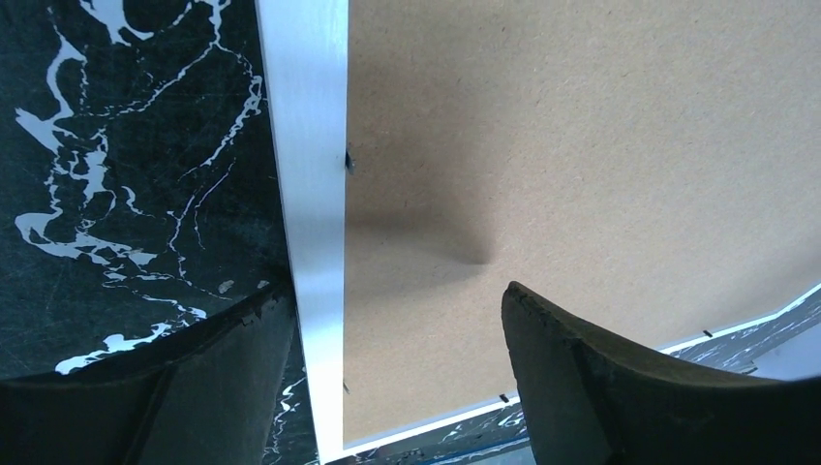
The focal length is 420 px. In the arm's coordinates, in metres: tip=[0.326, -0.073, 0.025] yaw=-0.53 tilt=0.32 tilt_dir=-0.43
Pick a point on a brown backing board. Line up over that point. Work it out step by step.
Brown backing board: pixel (586, 135)
Going straight down, the gripper lands at: (394, 280)
Gap right in the image: about 0.061 m
Gap up in the image: about 0.051 m
Image right, in the arm's axes = (cos(yaw), sin(yaw)) = (cos(-0.53), sin(-0.53)) = (0.863, -0.506)
Image up, in the arm's axes = (-sin(yaw), cos(yaw)) = (0.506, 0.863)
Move = gap right * image right + gap up * image up = 0.061 * (0.863, -0.506) + 0.051 * (0.506, 0.863) = (0.078, 0.013) m
Target = tip + move = (0.326, -0.073) + (0.078, 0.013) = (0.404, -0.060) m
Length of the move = sqrt(0.078^2 + 0.013^2) = 0.079 m
Lined up before moving (within 0.02 m)? 0.079 >= 0.02, so no
